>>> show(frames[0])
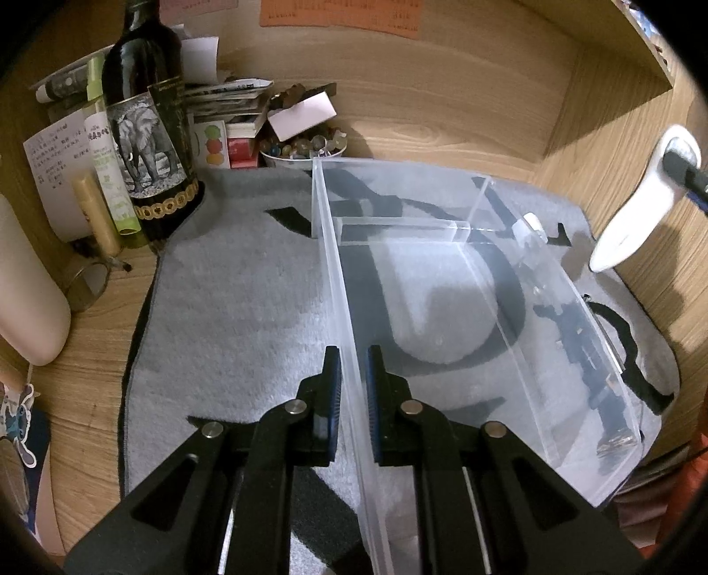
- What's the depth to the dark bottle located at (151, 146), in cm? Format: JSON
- {"estimate_cm": 13.8}
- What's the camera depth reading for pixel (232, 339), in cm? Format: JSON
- {"estimate_cm": 16.8}
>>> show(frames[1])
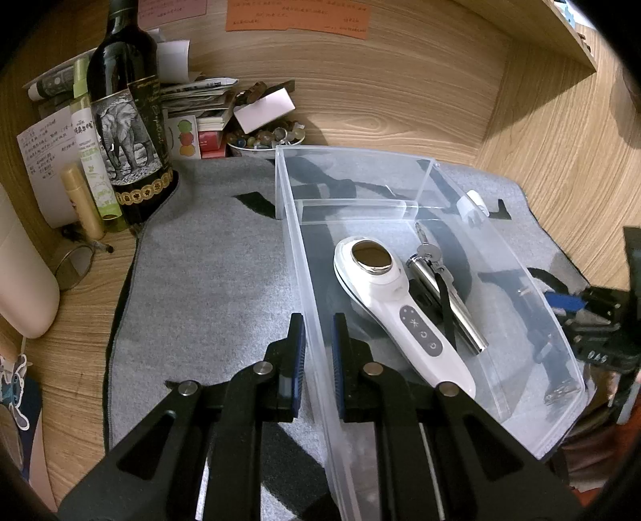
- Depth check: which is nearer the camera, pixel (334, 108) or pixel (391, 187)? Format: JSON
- {"estimate": "pixel (391, 187)"}
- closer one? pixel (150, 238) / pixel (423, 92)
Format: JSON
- {"estimate": "pixel (150, 238)"}
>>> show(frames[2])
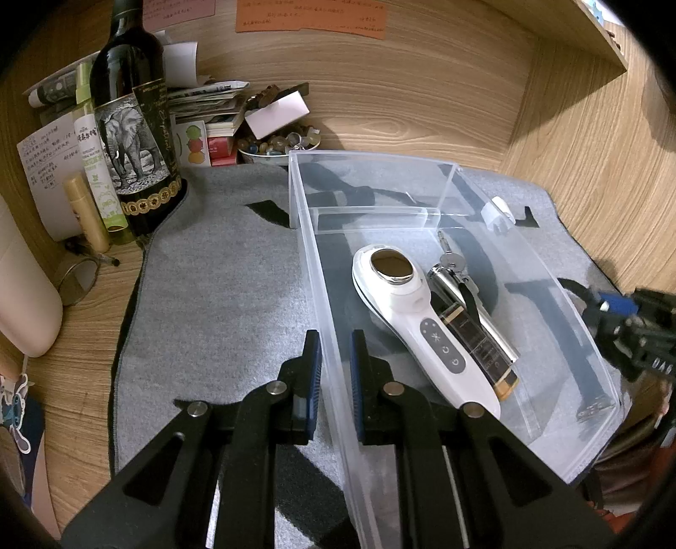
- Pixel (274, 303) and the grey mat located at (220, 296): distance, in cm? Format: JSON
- {"estimate_cm": 4.3}
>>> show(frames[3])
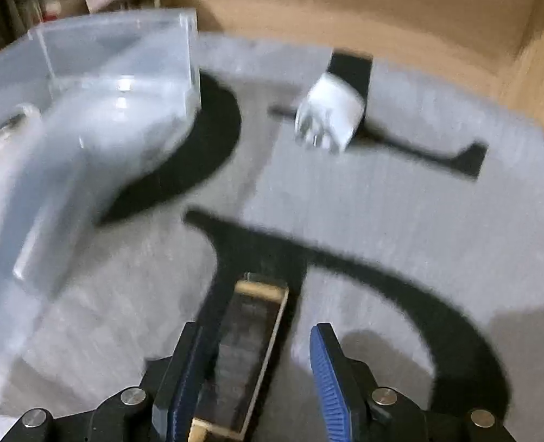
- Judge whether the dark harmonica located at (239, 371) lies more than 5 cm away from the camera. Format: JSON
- {"estimate": true}
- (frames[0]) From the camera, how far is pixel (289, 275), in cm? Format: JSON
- {"estimate_cm": 20.8}
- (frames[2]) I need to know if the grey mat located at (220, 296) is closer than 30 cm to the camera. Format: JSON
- {"estimate": true}
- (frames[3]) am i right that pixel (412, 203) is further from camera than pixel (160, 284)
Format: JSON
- {"estimate": true}
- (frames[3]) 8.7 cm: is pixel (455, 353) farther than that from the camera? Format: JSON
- {"estimate": true}
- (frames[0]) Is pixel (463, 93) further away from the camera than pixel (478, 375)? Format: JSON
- {"estimate": true}
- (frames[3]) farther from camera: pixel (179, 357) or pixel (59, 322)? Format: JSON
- {"estimate": "pixel (59, 322)"}
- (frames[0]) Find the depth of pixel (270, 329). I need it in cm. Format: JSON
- {"estimate_cm": 17.7}
